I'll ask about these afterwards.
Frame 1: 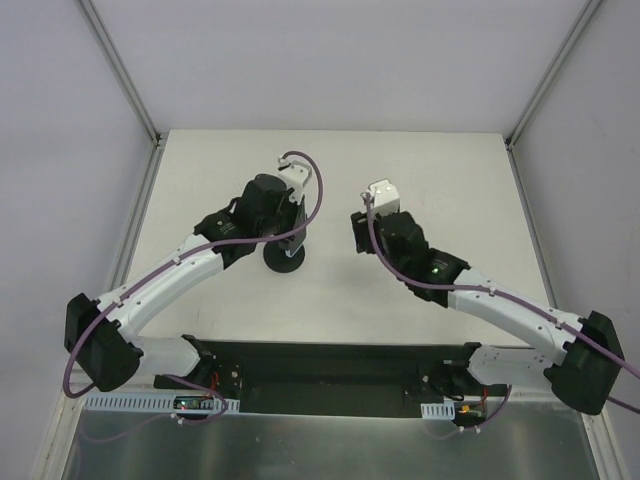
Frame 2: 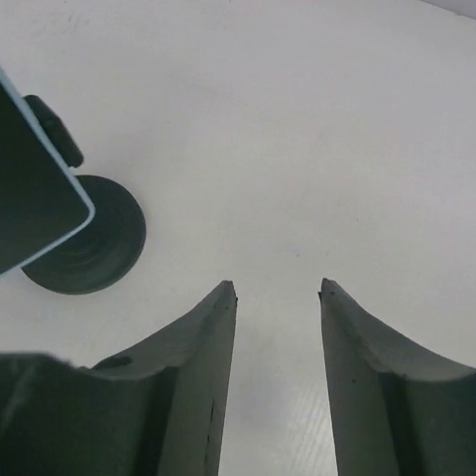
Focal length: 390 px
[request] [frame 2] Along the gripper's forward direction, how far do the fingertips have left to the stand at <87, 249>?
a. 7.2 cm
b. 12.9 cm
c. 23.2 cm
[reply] b.
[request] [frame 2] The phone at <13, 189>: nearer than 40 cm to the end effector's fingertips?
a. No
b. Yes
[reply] b.
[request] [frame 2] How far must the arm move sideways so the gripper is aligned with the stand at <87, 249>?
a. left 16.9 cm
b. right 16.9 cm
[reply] a.
